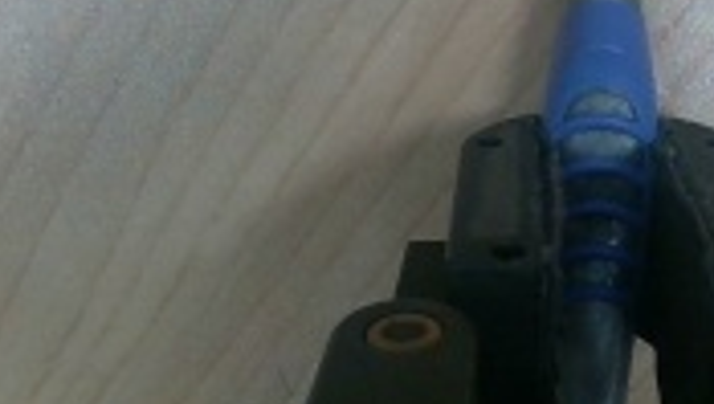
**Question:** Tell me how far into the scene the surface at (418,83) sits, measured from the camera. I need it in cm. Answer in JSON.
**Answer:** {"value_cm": 11}

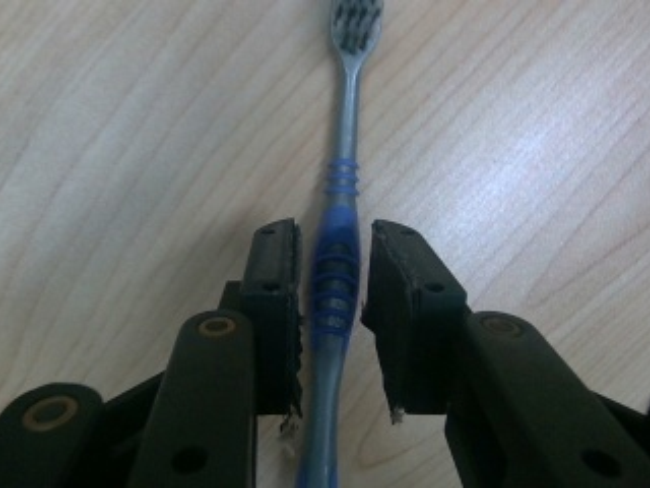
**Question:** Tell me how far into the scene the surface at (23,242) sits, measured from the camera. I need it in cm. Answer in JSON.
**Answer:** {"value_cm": 12}

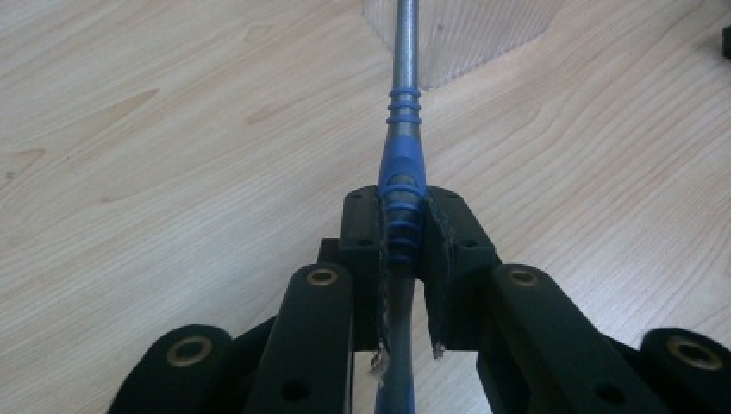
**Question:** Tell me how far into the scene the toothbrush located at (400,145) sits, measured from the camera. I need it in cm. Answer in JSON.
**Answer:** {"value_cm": 11}

